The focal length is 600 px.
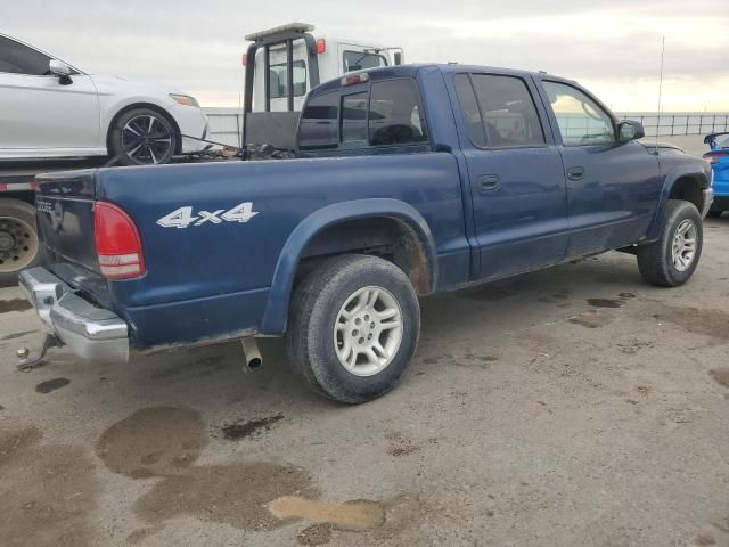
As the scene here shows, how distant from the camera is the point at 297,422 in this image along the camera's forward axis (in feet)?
10.5

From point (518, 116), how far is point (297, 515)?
3.07 metres

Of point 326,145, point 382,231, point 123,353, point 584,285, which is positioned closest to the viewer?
point 123,353

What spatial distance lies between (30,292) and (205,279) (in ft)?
4.11

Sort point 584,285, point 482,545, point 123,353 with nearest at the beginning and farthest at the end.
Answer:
point 482,545 < point 123,353 < point 584,285

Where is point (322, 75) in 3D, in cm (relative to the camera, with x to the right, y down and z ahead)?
(-60, -283, 855)

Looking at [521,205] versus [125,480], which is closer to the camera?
[125,480]

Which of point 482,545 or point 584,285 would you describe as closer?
point 482,545

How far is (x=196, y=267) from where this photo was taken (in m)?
2.70

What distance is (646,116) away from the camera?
36.1m

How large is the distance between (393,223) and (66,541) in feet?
7.37

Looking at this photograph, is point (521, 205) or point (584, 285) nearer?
point (521, 205)

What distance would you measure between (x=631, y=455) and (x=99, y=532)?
2287 mm

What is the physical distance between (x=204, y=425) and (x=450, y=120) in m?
2.31

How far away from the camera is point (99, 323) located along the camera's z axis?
2627 millimetres

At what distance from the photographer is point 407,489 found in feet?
8.29

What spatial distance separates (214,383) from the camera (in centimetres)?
376

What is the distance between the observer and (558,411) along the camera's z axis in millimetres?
3170

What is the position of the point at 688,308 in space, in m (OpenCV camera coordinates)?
(2.71, 0.29, 5.00)

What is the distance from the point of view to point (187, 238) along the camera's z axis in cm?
265

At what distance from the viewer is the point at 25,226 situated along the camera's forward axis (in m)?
6.27

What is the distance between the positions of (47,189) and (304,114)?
218 cm

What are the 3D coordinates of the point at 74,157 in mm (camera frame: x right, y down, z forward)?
(-3090, -1232, 6371)
